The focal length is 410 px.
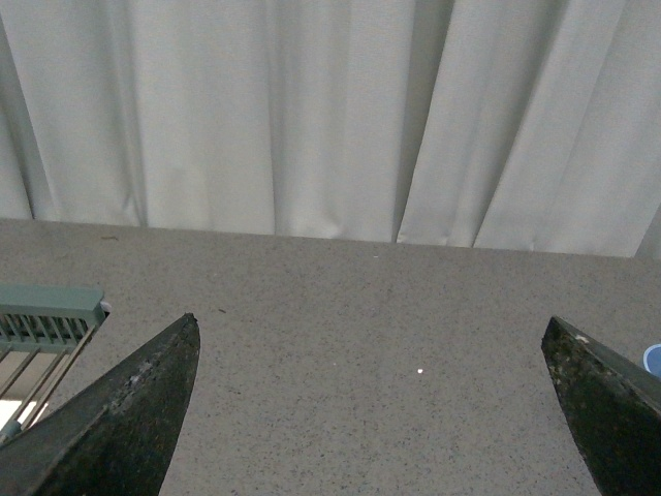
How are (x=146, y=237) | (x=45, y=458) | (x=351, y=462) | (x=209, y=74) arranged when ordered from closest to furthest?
(x=45, y=458), (x=351, y=462), (x=209, y=74), (x=146, y=237)

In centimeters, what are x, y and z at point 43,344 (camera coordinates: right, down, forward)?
(-33.6, 10.6, 48.0)

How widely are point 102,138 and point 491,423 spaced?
24.30 inches

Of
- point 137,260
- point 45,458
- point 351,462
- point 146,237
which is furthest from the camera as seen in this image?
point 146,237

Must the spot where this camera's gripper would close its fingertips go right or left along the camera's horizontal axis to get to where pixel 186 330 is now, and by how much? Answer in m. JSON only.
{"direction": "left", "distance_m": 0.042}

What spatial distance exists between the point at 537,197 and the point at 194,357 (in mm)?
611

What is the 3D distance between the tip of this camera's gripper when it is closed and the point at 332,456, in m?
0.306

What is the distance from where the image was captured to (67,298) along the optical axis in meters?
0.483

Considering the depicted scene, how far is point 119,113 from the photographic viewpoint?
1.915 feet

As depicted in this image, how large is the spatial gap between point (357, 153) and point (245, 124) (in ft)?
0.524

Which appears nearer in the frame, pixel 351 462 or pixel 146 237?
pixel 351 462

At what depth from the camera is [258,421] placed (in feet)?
1.267

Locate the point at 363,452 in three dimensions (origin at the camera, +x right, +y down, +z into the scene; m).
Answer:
(0.030, 0.177, 0.368)

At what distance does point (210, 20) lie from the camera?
496mm

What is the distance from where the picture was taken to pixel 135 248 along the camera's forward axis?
606 mm

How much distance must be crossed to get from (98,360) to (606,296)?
660 mm

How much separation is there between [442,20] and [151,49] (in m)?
0.366

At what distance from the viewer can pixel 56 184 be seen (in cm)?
61.8

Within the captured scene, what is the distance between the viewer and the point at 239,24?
0.497 meters

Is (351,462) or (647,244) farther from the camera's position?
(647,244)

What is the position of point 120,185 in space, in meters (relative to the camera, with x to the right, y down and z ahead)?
(-0.327, -0.107, 0.639)

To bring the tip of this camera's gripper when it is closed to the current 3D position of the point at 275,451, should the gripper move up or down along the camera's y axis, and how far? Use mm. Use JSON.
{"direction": "down", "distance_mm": 156}

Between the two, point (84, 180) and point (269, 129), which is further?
point (84, 180)

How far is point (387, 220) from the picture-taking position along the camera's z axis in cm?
63.0

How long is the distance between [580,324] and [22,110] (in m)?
0.810

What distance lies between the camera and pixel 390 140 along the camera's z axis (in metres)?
0.559

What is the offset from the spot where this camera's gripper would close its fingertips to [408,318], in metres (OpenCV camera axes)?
(0.088, 0.062, 0.413)
